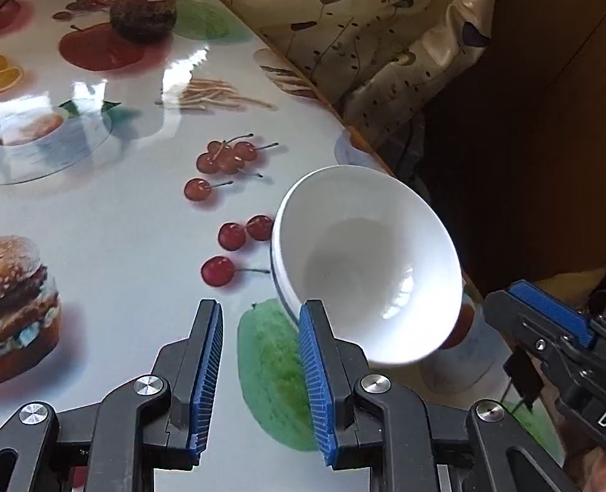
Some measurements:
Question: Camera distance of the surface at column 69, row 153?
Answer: 21 cm.

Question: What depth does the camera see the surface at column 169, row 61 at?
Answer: 29 cm.

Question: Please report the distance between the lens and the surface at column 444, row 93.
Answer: 84 cm.

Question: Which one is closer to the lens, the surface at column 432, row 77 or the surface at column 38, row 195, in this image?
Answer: The surface at column 38, row 195.

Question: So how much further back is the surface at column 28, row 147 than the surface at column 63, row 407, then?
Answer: 5 cm.

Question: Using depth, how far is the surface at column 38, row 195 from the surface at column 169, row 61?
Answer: 17 cm.

